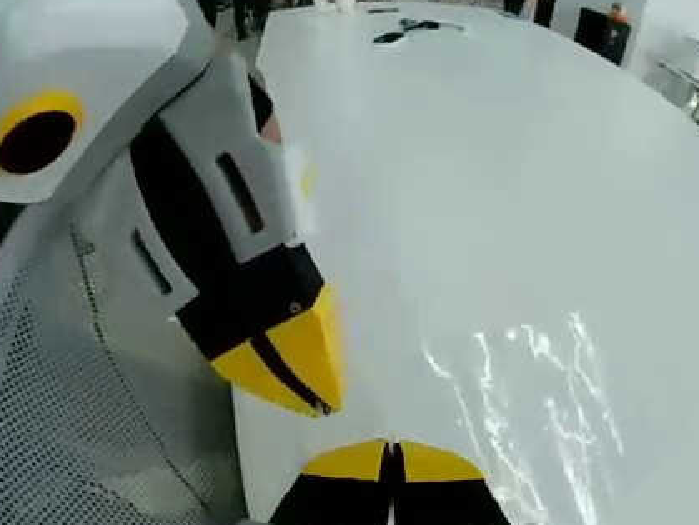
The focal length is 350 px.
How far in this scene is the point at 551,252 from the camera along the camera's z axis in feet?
0.935

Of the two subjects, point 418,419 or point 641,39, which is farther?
point 641,39

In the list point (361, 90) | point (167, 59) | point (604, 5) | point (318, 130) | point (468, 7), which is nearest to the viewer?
point (167, 59)

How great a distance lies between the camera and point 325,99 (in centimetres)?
49.3

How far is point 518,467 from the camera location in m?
0.175

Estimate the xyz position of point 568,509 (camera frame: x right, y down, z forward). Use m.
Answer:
(0.134, 0.159, 0.149)

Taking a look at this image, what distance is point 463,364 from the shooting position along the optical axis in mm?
225

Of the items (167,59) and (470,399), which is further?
(470,399)

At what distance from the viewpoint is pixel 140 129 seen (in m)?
0.087

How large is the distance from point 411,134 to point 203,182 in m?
0.369

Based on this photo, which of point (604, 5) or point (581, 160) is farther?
point (604, 5)

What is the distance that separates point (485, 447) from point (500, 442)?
0.011 metres

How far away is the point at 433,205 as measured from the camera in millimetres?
328

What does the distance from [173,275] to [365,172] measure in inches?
11.23

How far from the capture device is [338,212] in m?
0.326

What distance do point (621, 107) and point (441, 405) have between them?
2.536 feet

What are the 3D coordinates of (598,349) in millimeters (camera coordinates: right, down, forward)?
(195, 69, 220)

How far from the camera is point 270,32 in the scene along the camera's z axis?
33.69 inches

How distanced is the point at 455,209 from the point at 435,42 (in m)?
0.652

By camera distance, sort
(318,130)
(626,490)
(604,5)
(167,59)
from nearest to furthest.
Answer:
(167,59)
(626,490)
(318,130)
(604,5)

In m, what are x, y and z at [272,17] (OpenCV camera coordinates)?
(-0.313, -0.901, 1.046)

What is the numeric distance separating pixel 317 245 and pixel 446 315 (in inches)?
4.88

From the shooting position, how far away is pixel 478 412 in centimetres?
20.2
